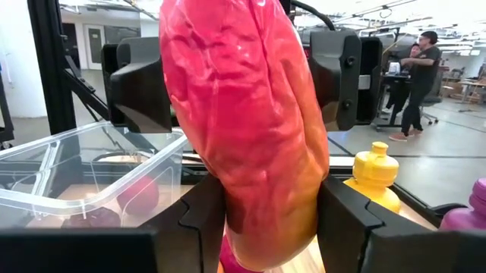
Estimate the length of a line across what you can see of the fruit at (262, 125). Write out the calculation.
Actual size ≈ 4.8 cm
Edge pixels: (189, 141), (320, 113)
Size in the image = sqrt((320 - 189)^2 + (141 - 113)^2) = 134 px
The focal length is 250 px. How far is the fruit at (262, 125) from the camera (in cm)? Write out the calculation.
Distance = focal length * actual size / size in the image = 250 * 4.8 / 134 = 9.0 cm
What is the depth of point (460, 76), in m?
4.697
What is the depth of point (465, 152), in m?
3.425
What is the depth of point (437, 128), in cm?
453.5
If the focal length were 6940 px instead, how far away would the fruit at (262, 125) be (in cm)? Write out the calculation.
Distance = focal length * actual size / size in the image = 6940 * 4.8 / 134 = 248.6 cm
